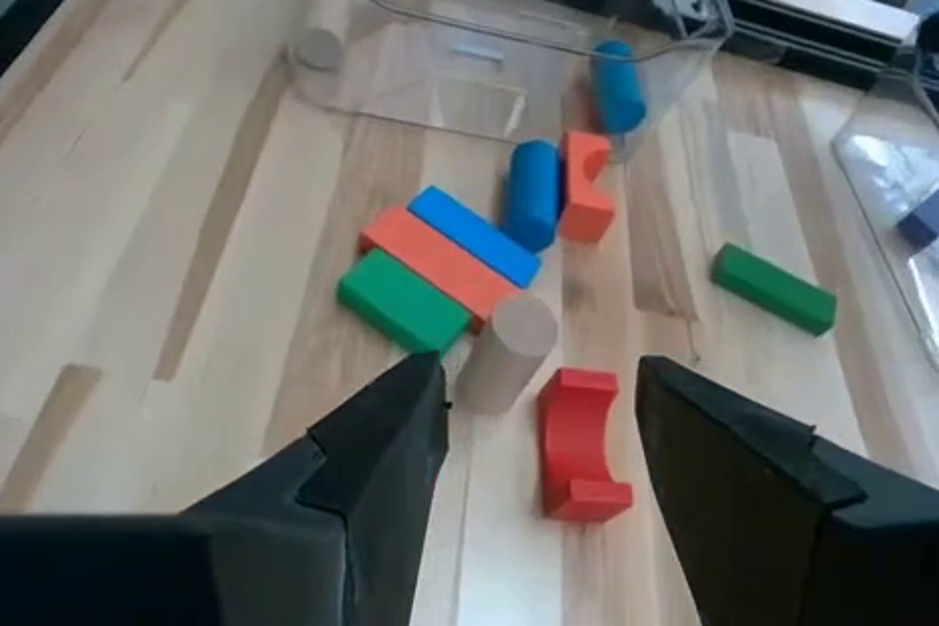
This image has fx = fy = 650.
**Question:** If the long green block at (x=749, y=275) is nudged a bit to the right in the camera view, does the horizontal gap between it and the red arch block at (x=584, y=496) shrink?
(A) no
(B) yes
**Answer:** A

**Question:** Sliding the red arch block at (x=584, y=496) straight sideways in the image until it meets the long green block at (x=749, y=275), which direction would it travel: left or right?
(A) left
(B) right
**Answer:** B

**Question:** Picture a shutter sliding up over the image from the bottom. Which gets covered first: the red arch block at (x=584, y=496) or the long green block at (x=749, y=275)?
(A) the red arch block
(B) the long green block
**Answer:** A

**Question:** In a NumPy image array indexed as img[row, col] with row 0 at the top, is the row index of the red arch block at (x=584, y=496) smaller than that of the long green block at (x=749, y=275)?
(A) yes
(B) no
**Answer:** B

